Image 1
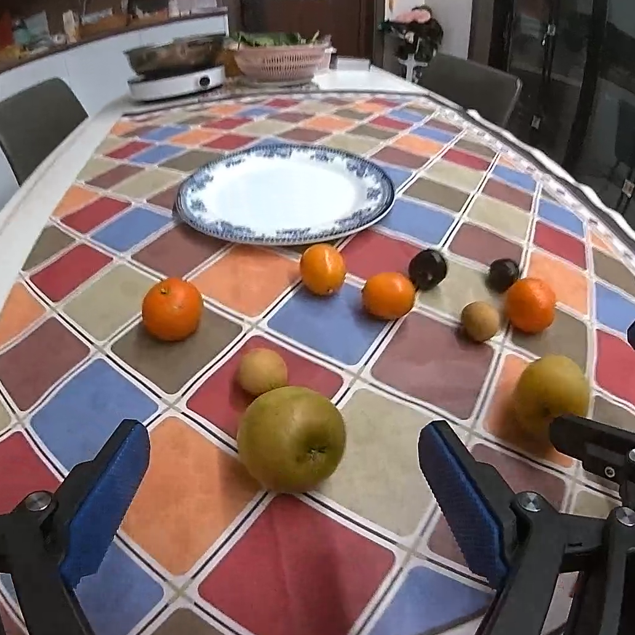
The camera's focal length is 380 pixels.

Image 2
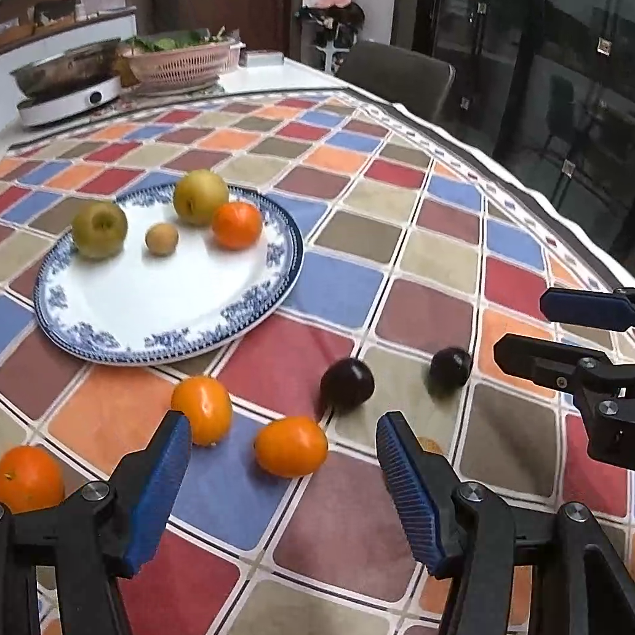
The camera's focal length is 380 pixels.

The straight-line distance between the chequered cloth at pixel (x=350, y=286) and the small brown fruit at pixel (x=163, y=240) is 15.1 centimetres.
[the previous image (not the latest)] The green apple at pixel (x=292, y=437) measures 4.8 centimetres across.
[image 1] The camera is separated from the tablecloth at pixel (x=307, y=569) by 14.6 centimetres.
